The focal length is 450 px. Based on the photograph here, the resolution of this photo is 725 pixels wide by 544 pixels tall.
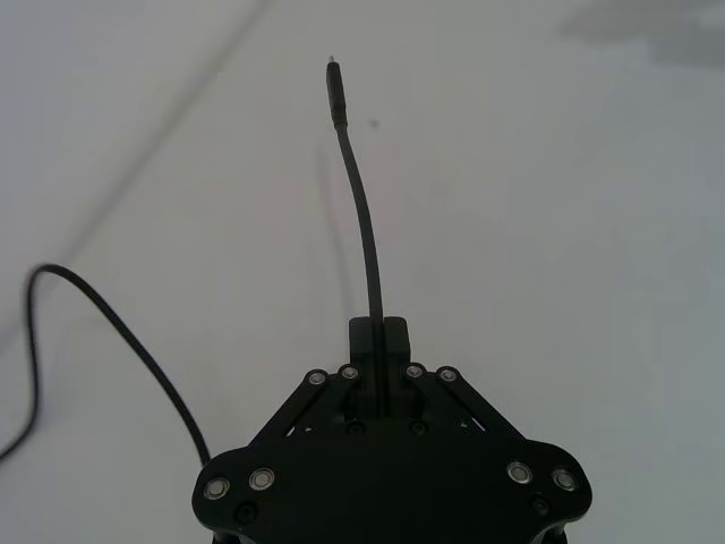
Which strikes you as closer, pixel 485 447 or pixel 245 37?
pixel 485 447

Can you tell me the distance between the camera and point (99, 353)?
0.918 feet

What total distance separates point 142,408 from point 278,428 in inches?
6.38

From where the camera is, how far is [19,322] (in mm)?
307

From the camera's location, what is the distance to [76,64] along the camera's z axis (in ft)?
1.083

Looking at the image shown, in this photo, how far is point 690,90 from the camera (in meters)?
0.261

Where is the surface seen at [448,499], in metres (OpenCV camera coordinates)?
(0.020, 0.051, 0.100)

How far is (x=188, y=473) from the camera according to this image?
0.770ft

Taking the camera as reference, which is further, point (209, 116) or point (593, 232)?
point (209, 116)

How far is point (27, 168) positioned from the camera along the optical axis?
0.325m

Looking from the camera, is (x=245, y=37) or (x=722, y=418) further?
(x=245, y=37)

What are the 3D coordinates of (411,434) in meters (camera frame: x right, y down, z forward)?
(0.013, 0.043, 0.118)

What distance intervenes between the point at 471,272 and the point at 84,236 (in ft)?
0.906

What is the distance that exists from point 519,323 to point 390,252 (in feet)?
0.264

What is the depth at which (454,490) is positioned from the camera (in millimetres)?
102

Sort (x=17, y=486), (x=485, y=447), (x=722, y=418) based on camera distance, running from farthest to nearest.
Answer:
(x=17, y=486)
(x=722, y=418)
(x=485, y=447)

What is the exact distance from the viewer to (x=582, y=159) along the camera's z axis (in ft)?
0.848

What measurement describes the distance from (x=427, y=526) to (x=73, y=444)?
250mm

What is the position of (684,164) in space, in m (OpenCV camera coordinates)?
(0.179, -0.060, 0.244)

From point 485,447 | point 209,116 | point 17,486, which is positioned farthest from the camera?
point 209,116

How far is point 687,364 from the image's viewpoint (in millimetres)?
207

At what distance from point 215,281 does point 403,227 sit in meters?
0.122

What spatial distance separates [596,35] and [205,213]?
11.26 inches
